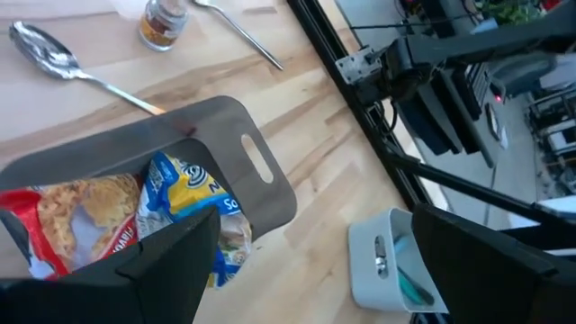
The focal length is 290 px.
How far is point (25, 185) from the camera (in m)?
0.166
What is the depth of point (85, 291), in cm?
4.7
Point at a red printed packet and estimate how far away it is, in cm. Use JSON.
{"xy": [75, 215], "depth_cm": 15.7}
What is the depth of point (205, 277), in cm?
9.4
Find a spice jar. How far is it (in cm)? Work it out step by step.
Pixel: (165, 17)
Edge pixels: (139, 25), (184, 25)
Span in pixels = 184 − 139 = 45 px
Actual span ≈ 4.8 cm
Depth = focal length × actual span ÷ span in pixels = 290 × 4.8 ÷ 45 = 30.9 cm
